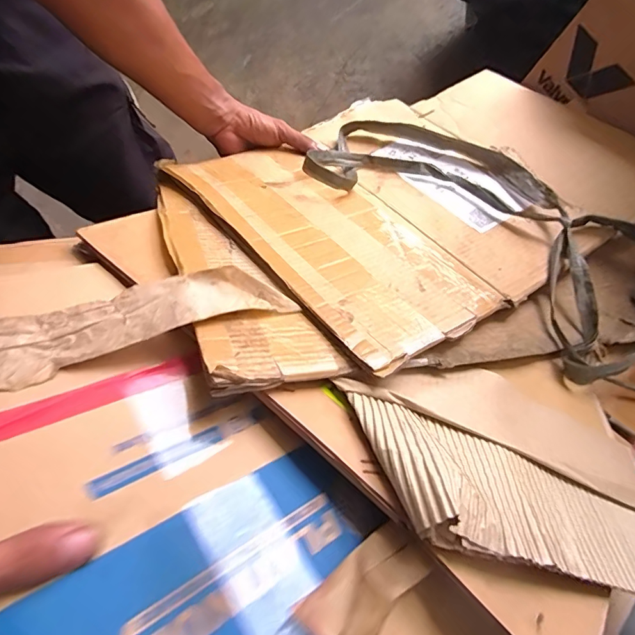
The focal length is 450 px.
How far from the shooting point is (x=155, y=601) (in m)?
0.246

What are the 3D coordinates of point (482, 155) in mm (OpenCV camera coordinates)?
(220, -216, 583)

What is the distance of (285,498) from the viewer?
0.305 m

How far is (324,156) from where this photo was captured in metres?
0.535

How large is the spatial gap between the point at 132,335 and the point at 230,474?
0.401ft

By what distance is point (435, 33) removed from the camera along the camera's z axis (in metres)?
1.329

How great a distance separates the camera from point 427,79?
1.286 metres

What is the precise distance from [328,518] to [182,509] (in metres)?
0.094

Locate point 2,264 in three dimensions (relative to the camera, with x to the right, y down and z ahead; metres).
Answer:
(-0.266, -0.046, 0.389)

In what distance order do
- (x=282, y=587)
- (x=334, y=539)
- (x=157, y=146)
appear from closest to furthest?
(x=282, y=587) < (x=334, y=539) < (x=157, y=146)

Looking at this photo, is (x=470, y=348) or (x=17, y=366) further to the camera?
(x=470, y=348)

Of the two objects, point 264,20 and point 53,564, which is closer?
point 53,564

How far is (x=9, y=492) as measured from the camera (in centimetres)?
25.8

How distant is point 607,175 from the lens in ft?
2.009

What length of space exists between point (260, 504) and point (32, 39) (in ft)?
1.585

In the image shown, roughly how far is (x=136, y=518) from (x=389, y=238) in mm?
344

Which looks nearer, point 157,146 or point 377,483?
point 377,483

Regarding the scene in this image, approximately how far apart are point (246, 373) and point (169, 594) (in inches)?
5.20

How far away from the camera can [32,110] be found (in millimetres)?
472

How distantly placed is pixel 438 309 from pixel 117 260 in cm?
28.9

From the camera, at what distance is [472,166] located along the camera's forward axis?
58.9cm

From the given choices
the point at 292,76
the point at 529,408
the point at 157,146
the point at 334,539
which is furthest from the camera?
the point at 292,76

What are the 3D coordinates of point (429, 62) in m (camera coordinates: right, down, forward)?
(0.333, -0.758, 1.297)
